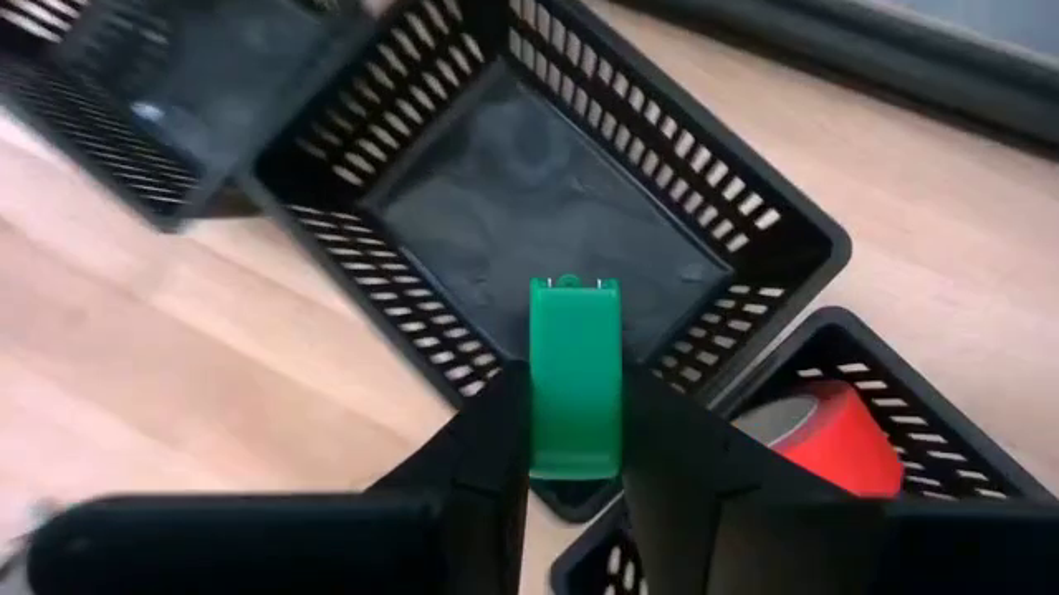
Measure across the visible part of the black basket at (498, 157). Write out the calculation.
Actual size: about 15.4 cm
Edges: (347, 53), (723, 384)
Apparent size = sqrt((723 - 347)^2 + (384 - 53)^2) = 501 px
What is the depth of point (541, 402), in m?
0.095
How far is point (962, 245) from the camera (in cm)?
19.3
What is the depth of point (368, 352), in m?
0.214
